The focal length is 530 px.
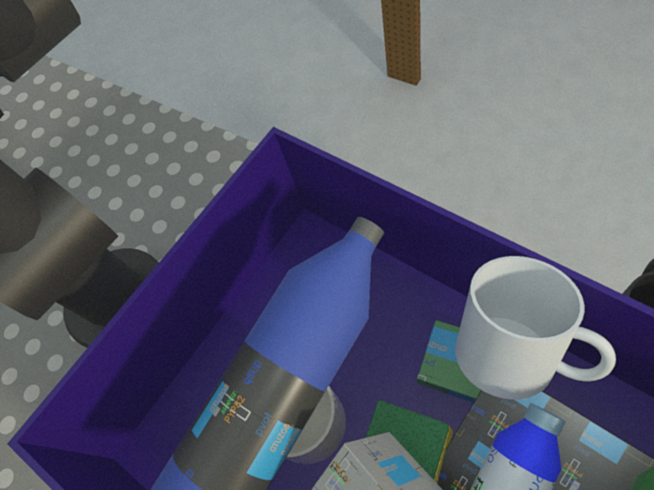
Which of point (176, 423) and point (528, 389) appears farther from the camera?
point (176, 423)

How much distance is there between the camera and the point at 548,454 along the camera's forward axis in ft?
1.382

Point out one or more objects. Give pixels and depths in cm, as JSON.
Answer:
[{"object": "bottle", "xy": [524, 454], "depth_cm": 42.0}, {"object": "mug", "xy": [527, 312], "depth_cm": 51.2}]

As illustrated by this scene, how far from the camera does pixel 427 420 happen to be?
0.496 meters

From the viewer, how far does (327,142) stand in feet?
6.402

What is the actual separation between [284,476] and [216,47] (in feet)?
6.744

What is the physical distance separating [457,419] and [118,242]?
0.515 metres

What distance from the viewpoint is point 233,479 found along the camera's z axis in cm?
43.6

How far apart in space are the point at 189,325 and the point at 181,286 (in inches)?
2.82

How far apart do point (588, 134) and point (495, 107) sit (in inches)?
12.57

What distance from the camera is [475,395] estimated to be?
56.3 centimetres

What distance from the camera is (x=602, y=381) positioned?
575mm

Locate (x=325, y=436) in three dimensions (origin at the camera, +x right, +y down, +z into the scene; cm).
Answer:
(-0.1, 18.4, 51.3)

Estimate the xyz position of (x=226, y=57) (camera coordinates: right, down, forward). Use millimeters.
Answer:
(-419, -786, 2234)

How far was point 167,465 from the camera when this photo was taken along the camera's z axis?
18.22 inches

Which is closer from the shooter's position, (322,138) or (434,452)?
(434,452)

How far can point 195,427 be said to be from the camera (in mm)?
460
